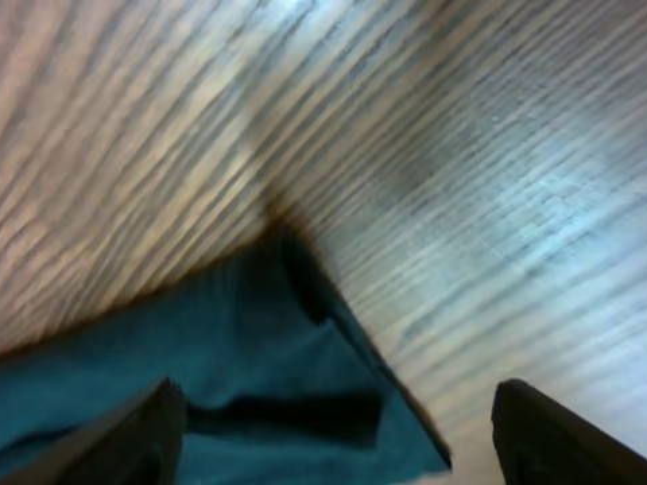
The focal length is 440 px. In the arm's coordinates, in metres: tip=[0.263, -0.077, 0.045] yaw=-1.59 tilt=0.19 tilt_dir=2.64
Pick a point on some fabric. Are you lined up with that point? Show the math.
Fabric: pixel (303, 418)
Where the gripper would land: (353, 255)
Gap right in the image ≈ -0.018 m
Gap up in the image ≈ -0.082 m
Image right, in the arm's axes = (cos(yaw), sin(yaw)) = (cos(-1.59), sin(-1.59)) = (-0.019, -1.000)
Image up, in the arm's axes = (-sin(yaw), cos(yaw)) = (1.000, -0.019)
Move = gap right · image right + gap up · image up = -0.018 · (-0.019, -1.000) + (-0.082) · (1.000, -0.019) = (-0.082, 0.020) m
Goal = tip + move = (0.263, -0.077) + (-0.082, 0.020) = (0.181, -0.057) m
Length of the move = √((-0.082)² + 0.020²) = 0.084 m
Lined up (within 0.02 m)? 0.084 ≥ 0.02, so no
